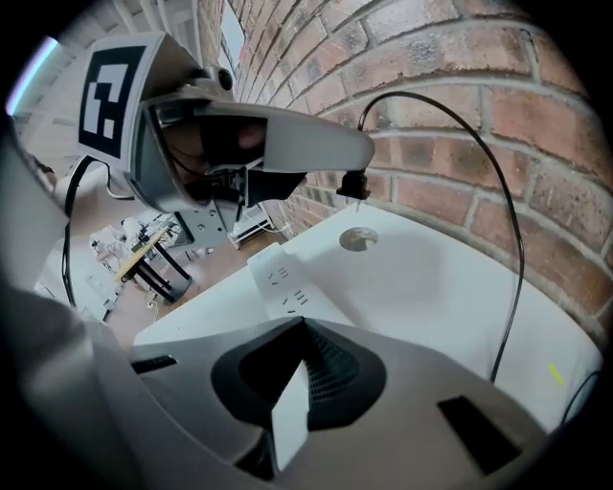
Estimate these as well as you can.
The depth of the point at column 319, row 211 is 50.4 cm.
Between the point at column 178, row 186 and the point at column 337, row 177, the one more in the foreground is the point at column 178, row 186.
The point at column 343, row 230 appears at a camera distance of 23.9 cm.
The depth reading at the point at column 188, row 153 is 7.0 cm.
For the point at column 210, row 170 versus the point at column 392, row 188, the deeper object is the point at column 392, row 188.
